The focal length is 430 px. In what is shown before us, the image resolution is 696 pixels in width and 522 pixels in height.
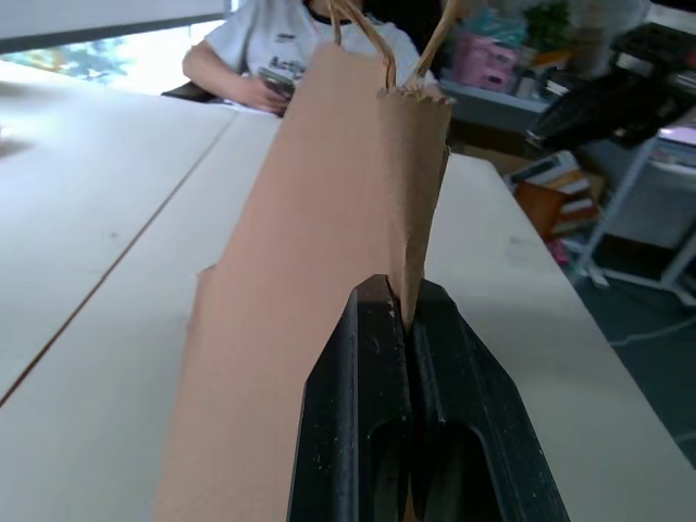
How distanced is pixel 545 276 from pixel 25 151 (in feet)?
1.765

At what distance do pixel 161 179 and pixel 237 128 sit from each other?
194 mm

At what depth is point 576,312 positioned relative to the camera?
0.380m

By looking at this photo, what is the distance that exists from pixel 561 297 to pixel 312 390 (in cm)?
39.0

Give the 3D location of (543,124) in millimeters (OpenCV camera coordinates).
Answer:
(110, -78, 241)

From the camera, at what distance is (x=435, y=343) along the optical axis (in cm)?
6.7

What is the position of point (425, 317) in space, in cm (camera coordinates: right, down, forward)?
(1.3, 0.9, 7.1)

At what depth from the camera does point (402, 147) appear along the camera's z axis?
65mm

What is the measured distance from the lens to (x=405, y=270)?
7.4 centimetres

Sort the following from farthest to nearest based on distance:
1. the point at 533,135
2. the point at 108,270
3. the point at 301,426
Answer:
the point at 108,270, the point at 533,135, the point at 301,426

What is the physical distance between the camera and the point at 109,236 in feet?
1.129

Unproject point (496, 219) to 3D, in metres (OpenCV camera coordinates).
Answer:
(0.177, -0.051, 0.510)

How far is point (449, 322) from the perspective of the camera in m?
0.070

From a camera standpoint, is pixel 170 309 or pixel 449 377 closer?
pixel 449 377

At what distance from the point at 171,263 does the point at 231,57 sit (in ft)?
2.925

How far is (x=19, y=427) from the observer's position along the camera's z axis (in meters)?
0.209

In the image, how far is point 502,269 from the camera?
0.417 meters

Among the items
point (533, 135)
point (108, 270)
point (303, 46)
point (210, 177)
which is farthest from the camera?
point (303, 46)

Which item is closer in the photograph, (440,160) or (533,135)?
(440,160)

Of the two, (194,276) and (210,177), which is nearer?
(194,276)

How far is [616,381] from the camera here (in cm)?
31.4

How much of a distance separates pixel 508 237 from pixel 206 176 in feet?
1.105

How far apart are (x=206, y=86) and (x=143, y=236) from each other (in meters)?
0.858
